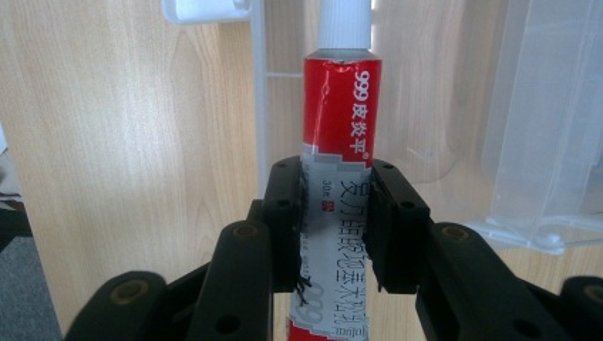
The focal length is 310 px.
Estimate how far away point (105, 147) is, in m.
0.227
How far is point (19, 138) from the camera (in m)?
0.216
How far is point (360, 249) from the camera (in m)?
0.094
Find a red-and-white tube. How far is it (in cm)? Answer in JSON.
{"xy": [342, 67], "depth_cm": 8.1}
